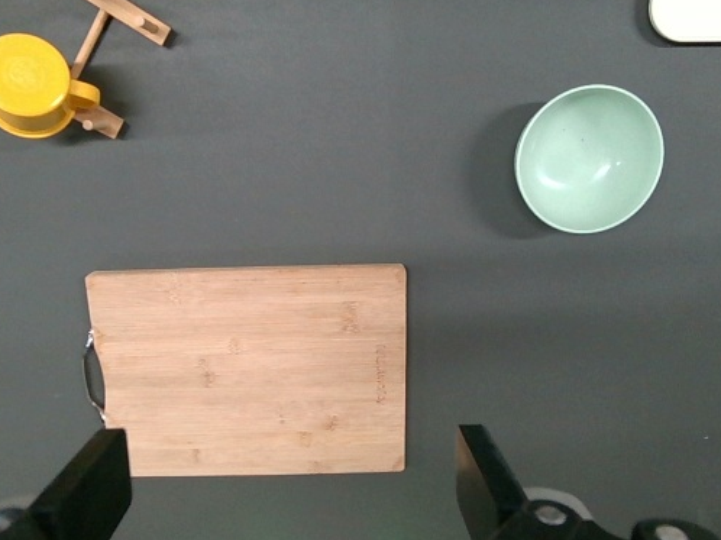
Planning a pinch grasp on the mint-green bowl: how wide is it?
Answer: 13.5 centimetres
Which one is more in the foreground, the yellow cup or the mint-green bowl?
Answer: The yellow cup
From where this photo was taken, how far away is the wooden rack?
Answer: 49.8 centimetres
